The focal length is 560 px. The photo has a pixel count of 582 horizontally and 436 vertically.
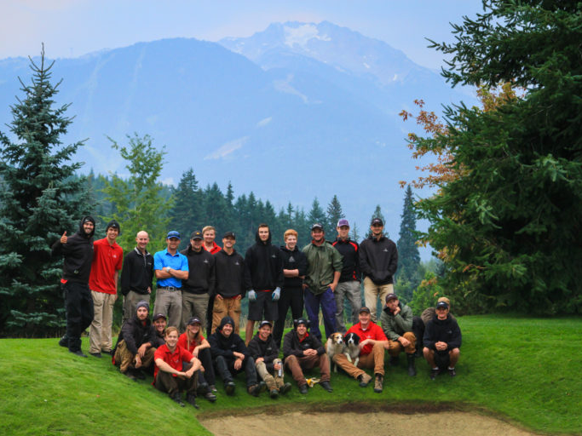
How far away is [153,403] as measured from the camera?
9.58 m

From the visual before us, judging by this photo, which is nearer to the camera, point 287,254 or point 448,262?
point 287,254

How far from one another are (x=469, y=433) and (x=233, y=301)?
5.26 m

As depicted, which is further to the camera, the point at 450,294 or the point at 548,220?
the point at 450,294

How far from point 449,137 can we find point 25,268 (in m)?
14.8

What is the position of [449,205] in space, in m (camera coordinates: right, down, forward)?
(4.41, -0.34, 15.76)

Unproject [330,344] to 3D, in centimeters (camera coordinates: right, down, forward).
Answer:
(84, 271, 1205)

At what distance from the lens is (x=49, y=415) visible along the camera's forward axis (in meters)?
8.21

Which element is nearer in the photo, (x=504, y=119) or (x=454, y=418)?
(x=454, y=418)

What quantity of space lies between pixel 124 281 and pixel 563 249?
10895 millimetres

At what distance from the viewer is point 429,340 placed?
38.6 ft

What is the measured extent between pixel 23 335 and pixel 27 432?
12.8 meters

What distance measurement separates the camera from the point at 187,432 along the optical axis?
28.7 feet

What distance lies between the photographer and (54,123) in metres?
20.9

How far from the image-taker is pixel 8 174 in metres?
19.8

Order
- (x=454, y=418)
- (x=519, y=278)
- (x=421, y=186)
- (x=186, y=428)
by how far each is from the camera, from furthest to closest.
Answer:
(x=421, y=186) > (x=519, y=278) > (x=454, y=418) > (x=186, y=428)

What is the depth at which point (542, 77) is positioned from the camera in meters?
13.4

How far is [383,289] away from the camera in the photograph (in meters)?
12.7

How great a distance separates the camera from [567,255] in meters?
14.7

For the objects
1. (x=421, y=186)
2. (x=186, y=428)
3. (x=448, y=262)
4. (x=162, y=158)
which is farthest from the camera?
(x=162, y=158)

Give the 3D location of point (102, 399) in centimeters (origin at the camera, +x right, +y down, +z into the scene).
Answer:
(-304, 294, 901)

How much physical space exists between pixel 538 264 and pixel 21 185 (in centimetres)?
1716

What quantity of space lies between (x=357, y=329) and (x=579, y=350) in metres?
4.57
